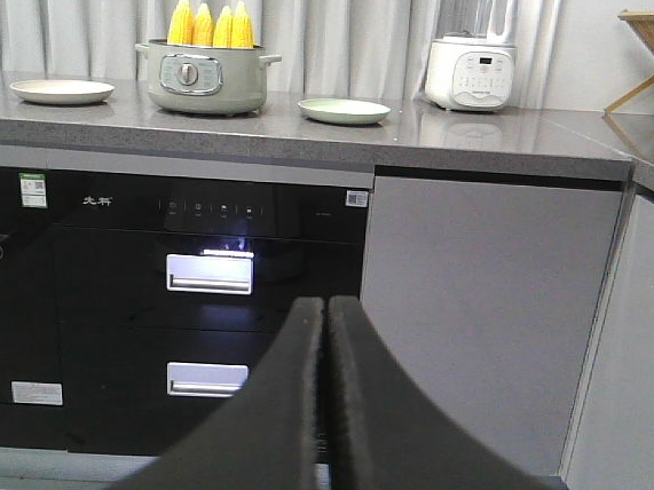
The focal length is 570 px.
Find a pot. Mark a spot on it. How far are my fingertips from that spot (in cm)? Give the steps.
Where the fingertips would meet: pixel (329, 339), depth ≈ 12.0 cm
Pot: pixel (192, 78), depth ≈ 107.1 cm
Ahead = object depth - fingertip depth = 107.1 - 12.0 = 95.1 cm
Right of the fingertips ≈ -25.6 cm
Down from the fingertips ≈ -25.5 cm
Distance = √(ahead² + right² + down²) = √(95.1² + (-25.6)² + (-25.5)²) = 101.7 cm
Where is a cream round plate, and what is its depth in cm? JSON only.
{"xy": [93, 94], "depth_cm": 115.1}
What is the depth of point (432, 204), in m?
1.05
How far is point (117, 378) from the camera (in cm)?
117.1
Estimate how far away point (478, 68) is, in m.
1.38
